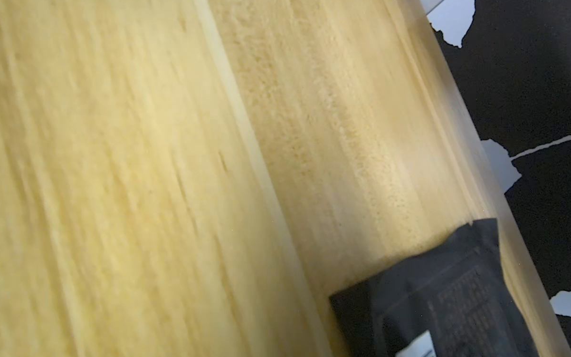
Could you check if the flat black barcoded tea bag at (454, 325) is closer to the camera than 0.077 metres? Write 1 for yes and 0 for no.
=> 0
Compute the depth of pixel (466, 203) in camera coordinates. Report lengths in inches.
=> 5.5 inches, roughly.
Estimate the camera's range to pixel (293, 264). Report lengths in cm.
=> Maybe 8.1 centimetres.
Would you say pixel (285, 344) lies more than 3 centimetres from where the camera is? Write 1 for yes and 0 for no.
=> 1
